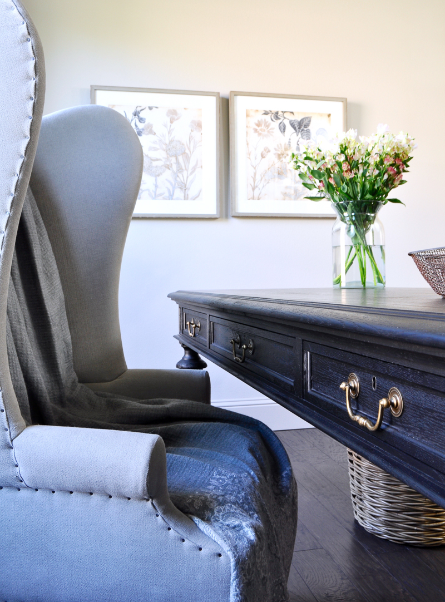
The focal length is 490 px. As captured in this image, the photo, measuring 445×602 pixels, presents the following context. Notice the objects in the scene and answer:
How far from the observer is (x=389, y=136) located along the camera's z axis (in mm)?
1438

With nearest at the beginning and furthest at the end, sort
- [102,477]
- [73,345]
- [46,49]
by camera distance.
[102,477] → [73,345] → [46,49]

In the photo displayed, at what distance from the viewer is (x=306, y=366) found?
836 mm

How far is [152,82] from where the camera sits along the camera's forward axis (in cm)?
283

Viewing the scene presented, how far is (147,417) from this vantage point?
1.16 meters

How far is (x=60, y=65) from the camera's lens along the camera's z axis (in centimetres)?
275

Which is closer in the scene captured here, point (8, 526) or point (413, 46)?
point (8, 526)

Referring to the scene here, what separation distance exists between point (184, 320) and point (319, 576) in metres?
1.06

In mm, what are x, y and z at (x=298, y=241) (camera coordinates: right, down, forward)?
(478, -370, 3051)

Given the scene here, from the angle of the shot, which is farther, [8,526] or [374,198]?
[374,198]

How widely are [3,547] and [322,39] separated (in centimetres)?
319

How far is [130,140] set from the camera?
4.70 feet

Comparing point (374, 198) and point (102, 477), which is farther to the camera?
point (374, 198)

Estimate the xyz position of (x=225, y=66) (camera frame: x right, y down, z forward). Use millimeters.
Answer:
(15, -1399, 2916)

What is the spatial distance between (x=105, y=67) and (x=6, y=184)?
8.10 ft

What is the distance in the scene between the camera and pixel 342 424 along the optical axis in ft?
2.39

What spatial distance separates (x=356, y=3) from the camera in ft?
10.0

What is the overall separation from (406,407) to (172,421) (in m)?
0.71

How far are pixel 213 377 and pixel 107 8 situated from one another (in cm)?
222

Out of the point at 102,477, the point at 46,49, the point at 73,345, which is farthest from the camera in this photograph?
the point at 46,49

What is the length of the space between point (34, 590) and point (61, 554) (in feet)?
0.24

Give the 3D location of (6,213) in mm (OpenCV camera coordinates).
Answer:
(-291, -118, 660)

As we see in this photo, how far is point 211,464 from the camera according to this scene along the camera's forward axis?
0.86 meters
